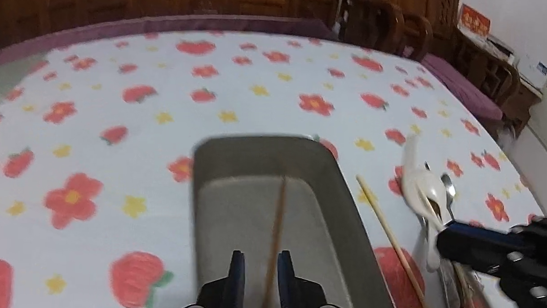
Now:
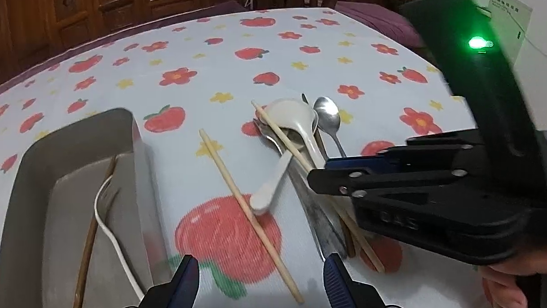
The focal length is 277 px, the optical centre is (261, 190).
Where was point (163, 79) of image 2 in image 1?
[301, 102]
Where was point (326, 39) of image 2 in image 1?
[428, 104]
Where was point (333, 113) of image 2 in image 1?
[453, 191]
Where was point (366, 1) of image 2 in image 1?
[436, 54]
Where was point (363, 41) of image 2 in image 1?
[454, 113]
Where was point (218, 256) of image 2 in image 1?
hidden
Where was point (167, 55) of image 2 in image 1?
[294, 73]
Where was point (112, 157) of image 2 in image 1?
[281, 177]
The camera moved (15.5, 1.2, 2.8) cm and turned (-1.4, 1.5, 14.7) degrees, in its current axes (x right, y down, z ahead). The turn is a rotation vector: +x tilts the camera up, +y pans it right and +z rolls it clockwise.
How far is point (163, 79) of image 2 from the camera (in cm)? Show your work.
In image 1: (301, 102)
Lens distortion: too large to triangulate
Estimated depth ≈ 35.8 cm
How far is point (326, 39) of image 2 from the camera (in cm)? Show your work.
In image 1: (428, 104)
Lens distortion: too large to triangulate
Estimated depth ≈ 45.5 cm
